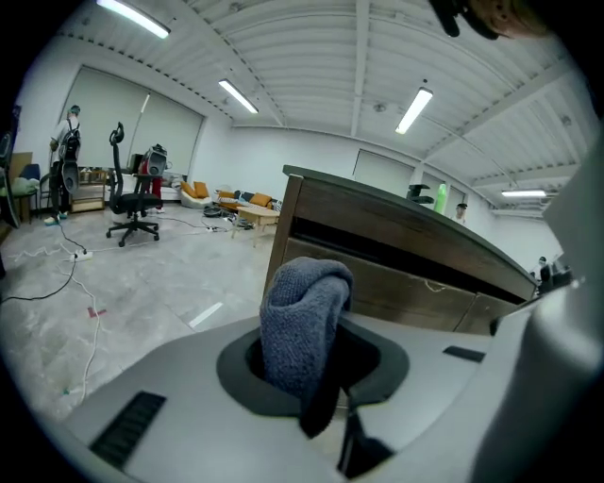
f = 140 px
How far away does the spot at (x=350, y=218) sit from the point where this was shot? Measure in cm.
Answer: The spot at (x=350, y=218) sits 17.0 centimetres from the camera.
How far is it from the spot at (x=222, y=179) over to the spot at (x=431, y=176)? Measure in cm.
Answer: A straight line from the spot at (x=222, y=179) to the spot at (x=431, y=176) would be 594.8 centimetres long.
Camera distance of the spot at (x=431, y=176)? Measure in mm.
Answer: From the lens, the spot at (x=431, y=176) is about 2796 millimetres away.
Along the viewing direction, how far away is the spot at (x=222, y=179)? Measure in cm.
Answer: The distance between the lens and the spot at (x=222, y=179) is 379.9 centimetres.
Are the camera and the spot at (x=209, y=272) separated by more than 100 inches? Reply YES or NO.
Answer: NO
